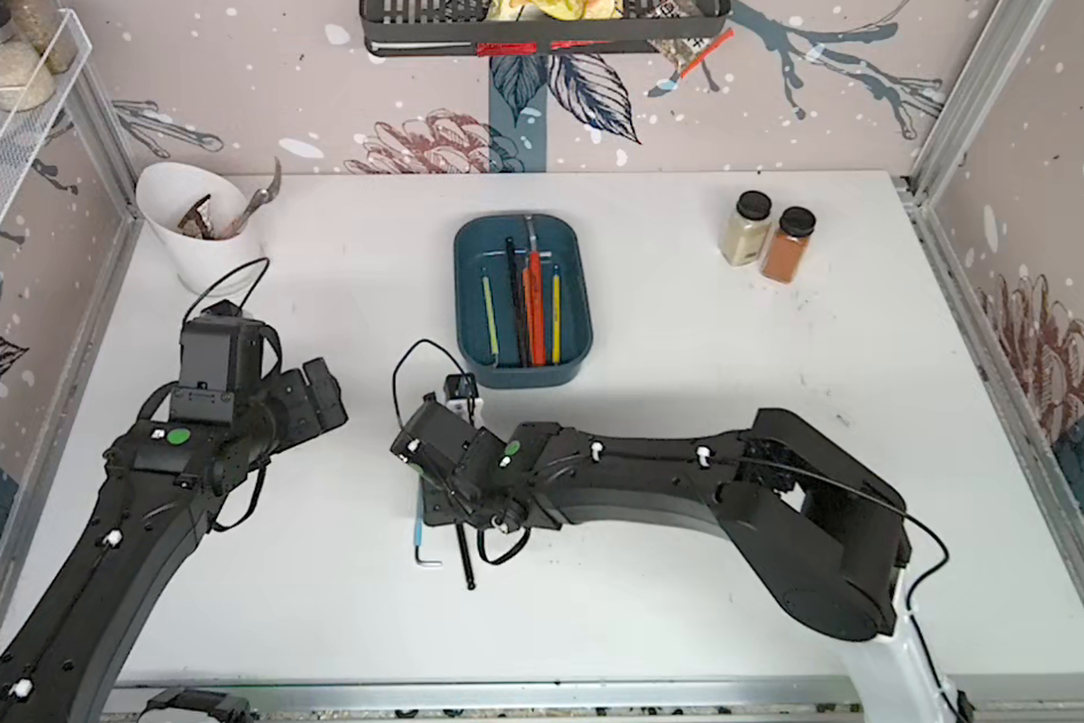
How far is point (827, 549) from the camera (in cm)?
51.1
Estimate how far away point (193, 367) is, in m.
0.638
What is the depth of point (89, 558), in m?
0.500
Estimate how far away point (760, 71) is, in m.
1.155
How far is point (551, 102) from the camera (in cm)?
119.6
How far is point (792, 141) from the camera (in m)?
1.247
